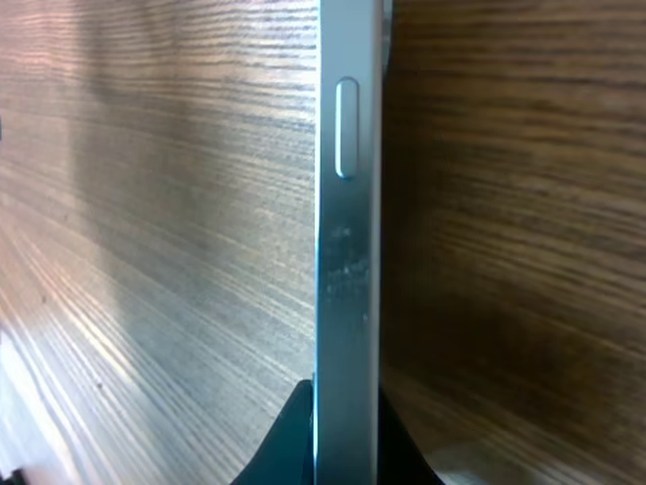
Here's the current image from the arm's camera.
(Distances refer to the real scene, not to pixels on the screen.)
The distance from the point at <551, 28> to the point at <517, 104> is 1.5 cm.
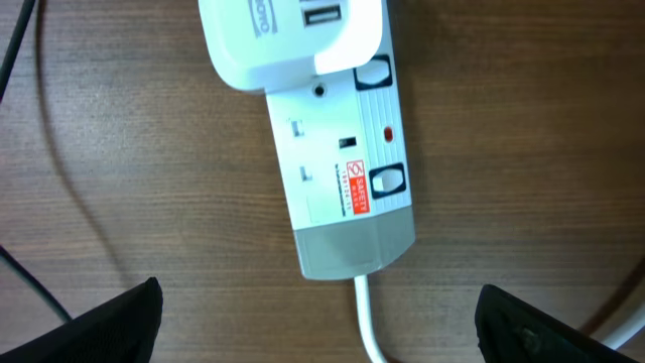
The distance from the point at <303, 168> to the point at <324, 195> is 1.7 cm.
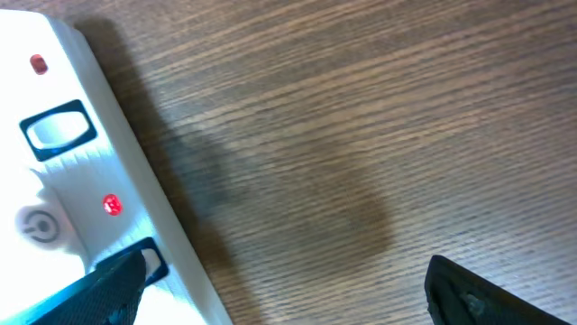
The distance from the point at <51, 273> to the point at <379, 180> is 10.8 cm.
